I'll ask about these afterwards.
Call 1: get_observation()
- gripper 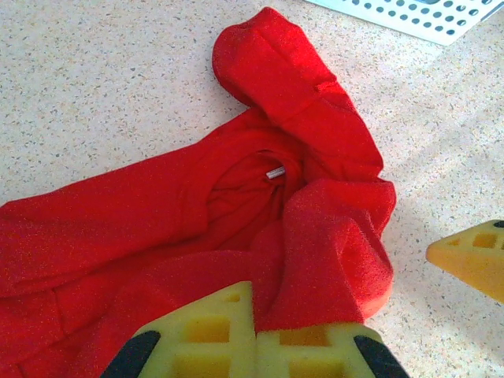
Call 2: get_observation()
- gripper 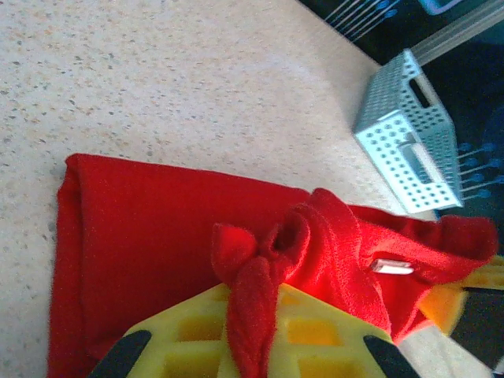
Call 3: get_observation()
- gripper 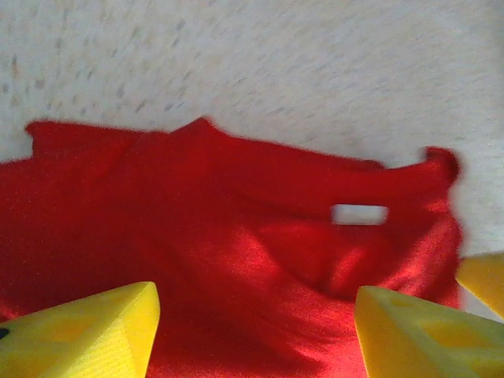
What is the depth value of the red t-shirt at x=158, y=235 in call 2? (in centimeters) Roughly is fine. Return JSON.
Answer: {"value_cm": 20}
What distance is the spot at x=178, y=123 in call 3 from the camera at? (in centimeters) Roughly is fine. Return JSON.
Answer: {"value_cm": 17}
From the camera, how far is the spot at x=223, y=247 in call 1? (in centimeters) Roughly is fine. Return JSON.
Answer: {"value_cm": 26}
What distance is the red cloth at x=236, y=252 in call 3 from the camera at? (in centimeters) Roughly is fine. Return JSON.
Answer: {"value_cm": 12}
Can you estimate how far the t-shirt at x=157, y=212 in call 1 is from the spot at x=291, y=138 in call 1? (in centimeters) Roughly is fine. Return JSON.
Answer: {"value_cm": 13}
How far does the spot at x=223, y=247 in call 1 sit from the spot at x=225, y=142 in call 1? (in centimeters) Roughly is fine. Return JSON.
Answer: {"value_cm": 9}
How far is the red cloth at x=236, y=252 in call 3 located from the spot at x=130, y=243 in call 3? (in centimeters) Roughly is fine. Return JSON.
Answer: {"value_cm": 4}
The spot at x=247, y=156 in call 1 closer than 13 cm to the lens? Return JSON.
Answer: {"value": false}
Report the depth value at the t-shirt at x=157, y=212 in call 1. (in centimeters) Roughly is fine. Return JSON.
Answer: {"value_cm": 25}
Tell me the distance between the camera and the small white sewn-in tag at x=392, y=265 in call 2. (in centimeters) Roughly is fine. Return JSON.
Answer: {"value_cm": 18}
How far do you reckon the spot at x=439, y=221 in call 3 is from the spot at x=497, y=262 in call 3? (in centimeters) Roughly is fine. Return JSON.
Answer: {"value_cm": 3}
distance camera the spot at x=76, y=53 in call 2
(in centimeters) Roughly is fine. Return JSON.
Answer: {"value_cm": 22}
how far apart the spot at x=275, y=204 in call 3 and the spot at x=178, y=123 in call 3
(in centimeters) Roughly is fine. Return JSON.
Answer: {"value_cm": 8}
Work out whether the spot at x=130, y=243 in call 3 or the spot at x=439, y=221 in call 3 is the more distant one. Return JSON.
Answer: {"value": "spot at x=439, y=221 in call 3"}
